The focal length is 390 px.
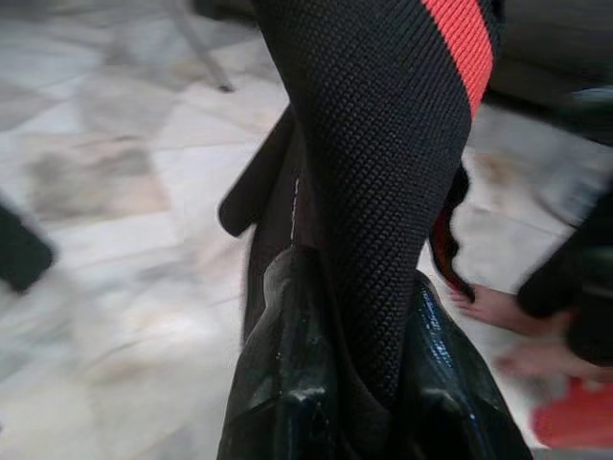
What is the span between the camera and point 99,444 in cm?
69.2

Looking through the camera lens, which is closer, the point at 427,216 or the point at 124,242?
the point at 427,216

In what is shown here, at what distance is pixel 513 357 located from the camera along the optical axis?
0.842 metres

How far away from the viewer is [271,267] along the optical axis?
0.078 meters

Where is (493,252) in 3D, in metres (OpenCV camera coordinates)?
(0.490, 0.062, 1.031)

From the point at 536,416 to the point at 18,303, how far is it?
1134 millimetres

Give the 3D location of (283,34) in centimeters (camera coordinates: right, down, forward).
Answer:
(-0.4, -3.0, 5.9)

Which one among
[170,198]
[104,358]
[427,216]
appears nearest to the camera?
[427,216]

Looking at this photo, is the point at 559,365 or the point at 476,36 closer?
the point at 476,36

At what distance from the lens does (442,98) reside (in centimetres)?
6.1

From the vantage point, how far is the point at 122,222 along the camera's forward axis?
0.947 m

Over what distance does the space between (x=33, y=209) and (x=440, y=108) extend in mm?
1126

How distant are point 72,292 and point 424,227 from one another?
0.963 m

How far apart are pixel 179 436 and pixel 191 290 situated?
0.293 metres

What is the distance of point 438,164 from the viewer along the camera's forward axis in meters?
0.061

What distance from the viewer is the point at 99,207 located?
0.964m

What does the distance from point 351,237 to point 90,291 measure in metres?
0.939

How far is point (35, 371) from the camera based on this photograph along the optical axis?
76.7 cm

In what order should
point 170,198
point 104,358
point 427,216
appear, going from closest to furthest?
1. point 427,216
2. point 104,358
3. point 170,198

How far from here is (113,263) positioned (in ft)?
2.912

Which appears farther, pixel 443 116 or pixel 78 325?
pixel 78 325

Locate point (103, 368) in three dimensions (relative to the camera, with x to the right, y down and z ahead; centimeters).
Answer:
(-41.4, 27.9, 77.3)
